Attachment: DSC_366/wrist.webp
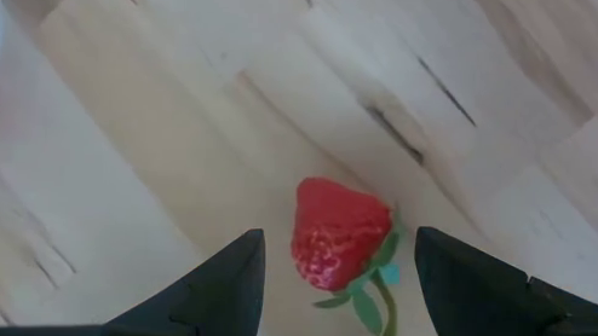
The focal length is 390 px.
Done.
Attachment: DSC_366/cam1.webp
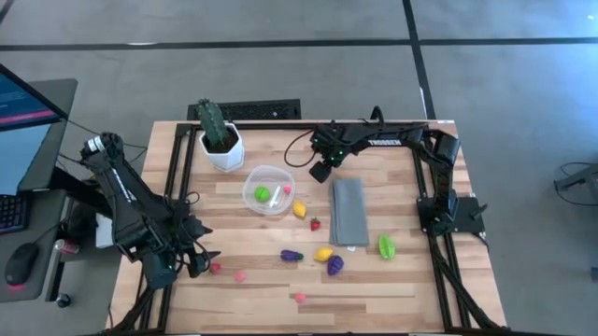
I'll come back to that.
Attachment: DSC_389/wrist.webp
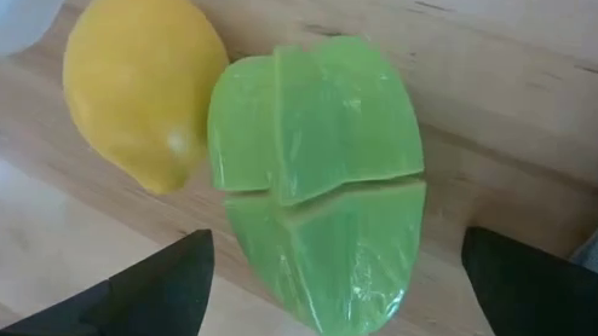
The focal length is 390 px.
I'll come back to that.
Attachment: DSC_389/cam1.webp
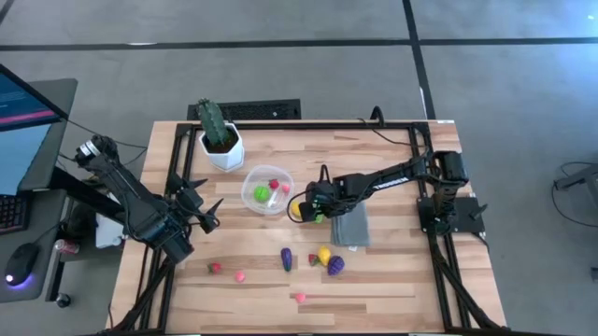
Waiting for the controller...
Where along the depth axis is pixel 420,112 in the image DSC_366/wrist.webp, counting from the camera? 13.1 cm
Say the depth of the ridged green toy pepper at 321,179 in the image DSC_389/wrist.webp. 8.0 cm
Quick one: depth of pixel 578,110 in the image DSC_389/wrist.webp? 9.2 cm
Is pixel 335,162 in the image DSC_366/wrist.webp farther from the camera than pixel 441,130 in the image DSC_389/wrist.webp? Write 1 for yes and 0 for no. 1
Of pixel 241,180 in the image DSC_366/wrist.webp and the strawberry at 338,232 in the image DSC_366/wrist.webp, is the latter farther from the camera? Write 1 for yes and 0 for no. 0
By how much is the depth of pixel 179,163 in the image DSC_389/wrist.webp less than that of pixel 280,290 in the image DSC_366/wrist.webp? 3.7 cm
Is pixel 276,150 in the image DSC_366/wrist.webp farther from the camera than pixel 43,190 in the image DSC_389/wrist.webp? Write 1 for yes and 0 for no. 0
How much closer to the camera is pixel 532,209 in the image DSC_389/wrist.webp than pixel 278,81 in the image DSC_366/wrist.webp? 3.6 cm
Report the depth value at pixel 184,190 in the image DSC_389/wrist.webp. 14.5 cm
